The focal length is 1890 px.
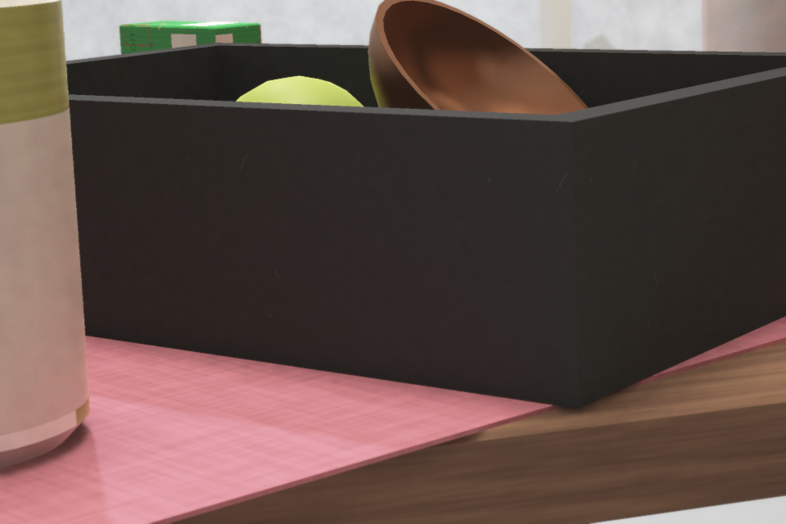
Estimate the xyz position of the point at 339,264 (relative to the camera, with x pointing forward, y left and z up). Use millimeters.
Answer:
(532, 15, -1)

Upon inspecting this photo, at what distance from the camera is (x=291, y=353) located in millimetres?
549

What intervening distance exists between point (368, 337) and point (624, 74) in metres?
0.20

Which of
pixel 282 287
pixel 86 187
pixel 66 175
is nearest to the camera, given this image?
pixel 66 175

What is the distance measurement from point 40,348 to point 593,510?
148mm

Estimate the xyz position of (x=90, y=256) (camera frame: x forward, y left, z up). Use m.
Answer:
(0.592, 0.095, 0.002)

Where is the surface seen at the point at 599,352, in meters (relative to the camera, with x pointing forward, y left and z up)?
(0.499, -0.055, -0.024)

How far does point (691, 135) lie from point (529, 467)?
0.11 m

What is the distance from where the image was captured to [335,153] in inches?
20.72

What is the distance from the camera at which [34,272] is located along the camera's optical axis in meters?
0.45

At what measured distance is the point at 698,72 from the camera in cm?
66.4

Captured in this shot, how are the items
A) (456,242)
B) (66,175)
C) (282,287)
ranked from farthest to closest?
(282,287), (456,242), (66,175)

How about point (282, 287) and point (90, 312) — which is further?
point (90, 312)

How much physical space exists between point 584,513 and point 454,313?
0.211 ft

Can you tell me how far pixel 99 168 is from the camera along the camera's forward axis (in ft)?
1.91

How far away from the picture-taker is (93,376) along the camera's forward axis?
0.55 metres

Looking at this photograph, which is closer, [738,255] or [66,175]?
[66,175]

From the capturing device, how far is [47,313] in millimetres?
458

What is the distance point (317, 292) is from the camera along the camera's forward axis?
1.768 feet

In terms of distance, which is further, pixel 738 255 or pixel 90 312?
pixel 90 312

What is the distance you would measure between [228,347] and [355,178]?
0.242ft

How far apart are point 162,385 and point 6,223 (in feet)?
0.34

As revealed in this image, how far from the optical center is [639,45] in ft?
13.31
